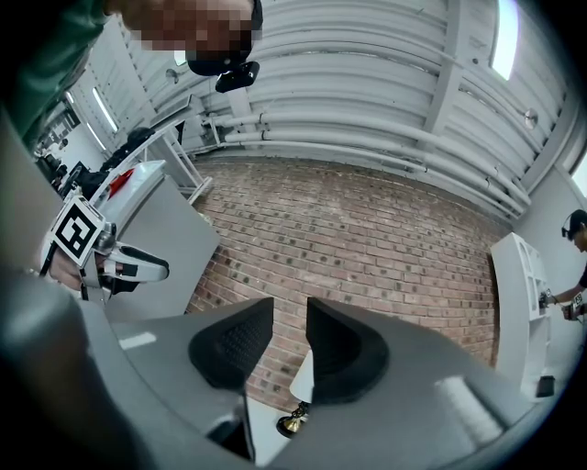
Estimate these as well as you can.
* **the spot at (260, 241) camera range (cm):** 85
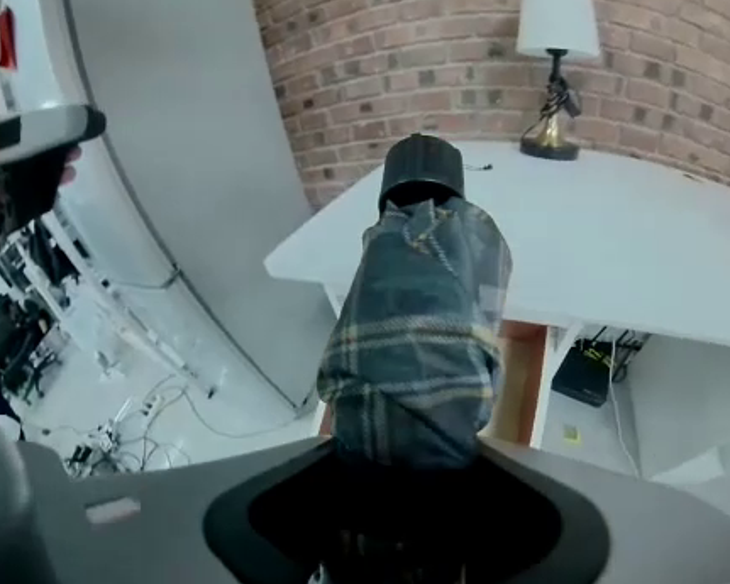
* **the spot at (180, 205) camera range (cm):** 49
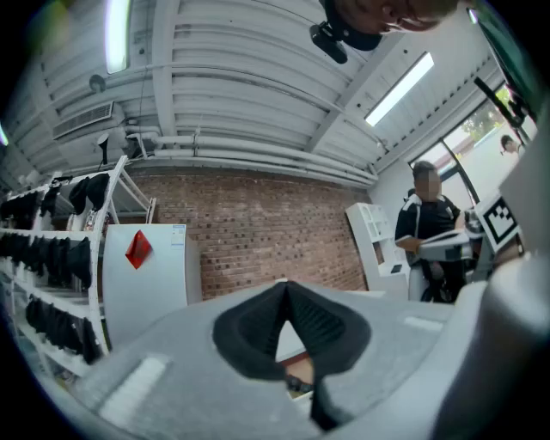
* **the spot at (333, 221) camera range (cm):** 189
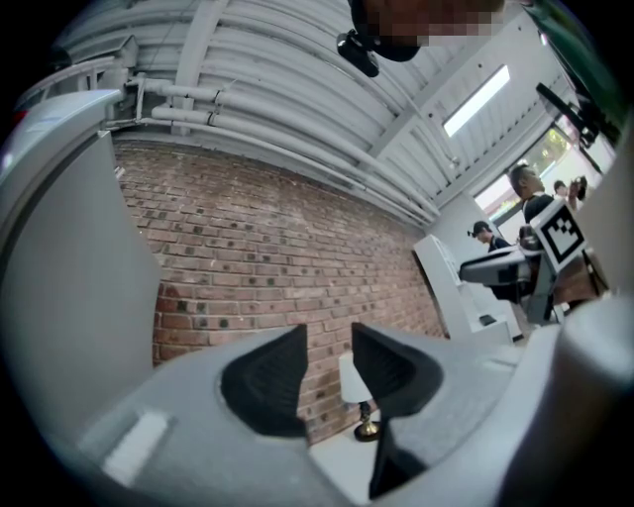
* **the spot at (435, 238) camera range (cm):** 157
